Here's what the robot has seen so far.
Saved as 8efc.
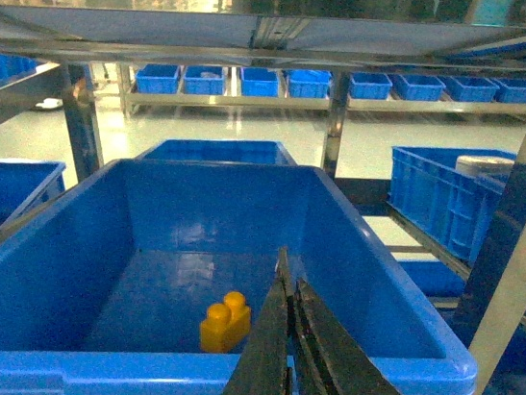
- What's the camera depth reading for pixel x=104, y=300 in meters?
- approx. 0.541 meters
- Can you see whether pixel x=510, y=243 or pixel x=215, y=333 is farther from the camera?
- pixel x=215, y=333
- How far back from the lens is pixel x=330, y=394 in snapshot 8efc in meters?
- approx. 0.069 meters
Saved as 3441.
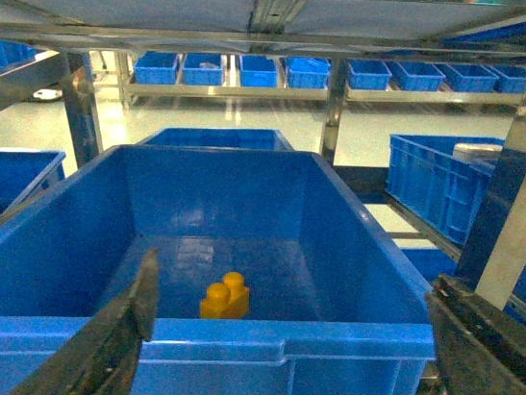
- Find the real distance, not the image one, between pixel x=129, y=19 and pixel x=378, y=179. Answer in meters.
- approx. 0.892 meters
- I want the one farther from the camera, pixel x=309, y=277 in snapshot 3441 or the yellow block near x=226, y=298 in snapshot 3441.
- pixel x=309, y=277 in snapshot 3441
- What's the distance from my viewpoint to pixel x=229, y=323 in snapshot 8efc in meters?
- approx. 0.452 meters
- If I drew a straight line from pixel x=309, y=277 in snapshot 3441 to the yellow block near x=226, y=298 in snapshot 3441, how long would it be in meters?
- approx. 0.185 meters
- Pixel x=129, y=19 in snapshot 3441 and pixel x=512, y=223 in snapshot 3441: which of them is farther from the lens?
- pixel x=129, y=19 in snapshot 3441
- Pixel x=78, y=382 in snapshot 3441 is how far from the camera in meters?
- approx. 0.066 meters
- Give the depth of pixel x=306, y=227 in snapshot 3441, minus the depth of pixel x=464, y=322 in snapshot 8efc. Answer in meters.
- 0.273 meters
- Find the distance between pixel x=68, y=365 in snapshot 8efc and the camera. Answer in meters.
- approx. 0.207 meters
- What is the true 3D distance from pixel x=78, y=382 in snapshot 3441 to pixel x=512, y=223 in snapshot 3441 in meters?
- approx. 0.367 meters
